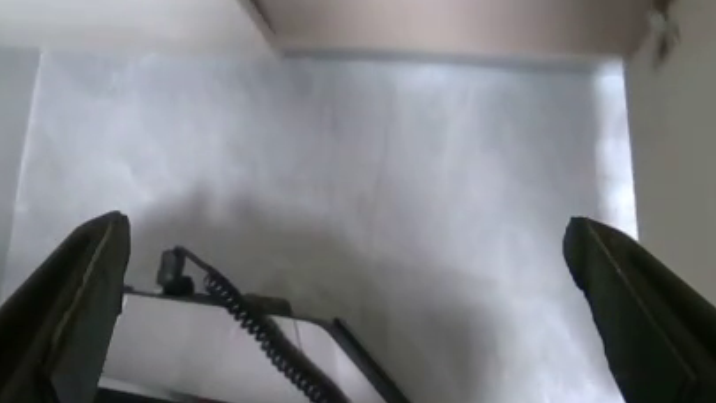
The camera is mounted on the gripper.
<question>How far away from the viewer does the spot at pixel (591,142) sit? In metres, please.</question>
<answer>approx. 0.761 metres</answer>
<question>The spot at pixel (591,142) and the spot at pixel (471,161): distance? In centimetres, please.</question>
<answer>approx. 14.9 centimetres</answer>
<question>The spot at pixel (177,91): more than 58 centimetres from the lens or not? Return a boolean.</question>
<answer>true</answer>
